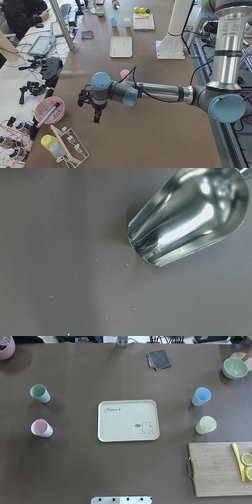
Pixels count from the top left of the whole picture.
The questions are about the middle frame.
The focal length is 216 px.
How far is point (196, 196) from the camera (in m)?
0.26
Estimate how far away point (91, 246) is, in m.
0.30
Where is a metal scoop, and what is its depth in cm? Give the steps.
Location: (191, 213)
Edges: (173, 175), (218, 241)
Apparent size = √((218 - 173)² + (241 - 175)²) = 80 px
Physical size ≈ 9.8 cm
Distance from the camera = focal length · physical size / apparent size = 216 · 9.8 / 80 = 26.5 cm
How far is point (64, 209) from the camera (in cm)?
30.0
